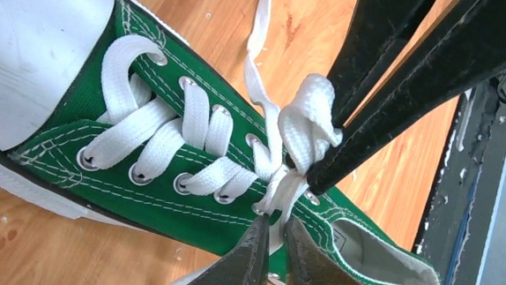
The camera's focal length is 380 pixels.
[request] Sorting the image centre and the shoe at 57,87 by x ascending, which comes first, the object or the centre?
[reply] the object
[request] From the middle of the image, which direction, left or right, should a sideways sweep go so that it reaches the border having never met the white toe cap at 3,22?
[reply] right
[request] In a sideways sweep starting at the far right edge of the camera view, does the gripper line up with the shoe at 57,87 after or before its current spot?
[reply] after
